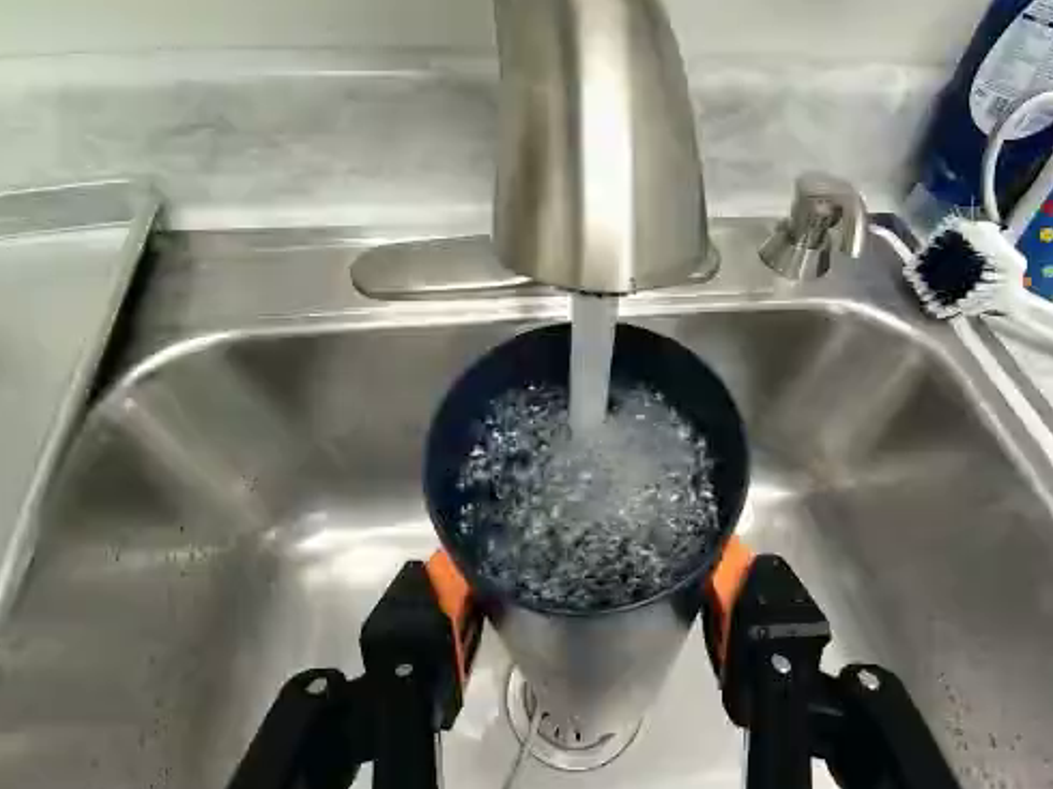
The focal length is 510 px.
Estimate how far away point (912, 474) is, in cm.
38.5
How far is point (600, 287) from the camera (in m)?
0.111
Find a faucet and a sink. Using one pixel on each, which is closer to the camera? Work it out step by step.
Faucet: pixel (598, 123), depth ≈ 10.8 cm
Sink: pixel (203, 620), depth ≈ 35.0 cm
Depths: 10.8 < 35.0
Answer: faucet
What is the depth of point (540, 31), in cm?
11.4
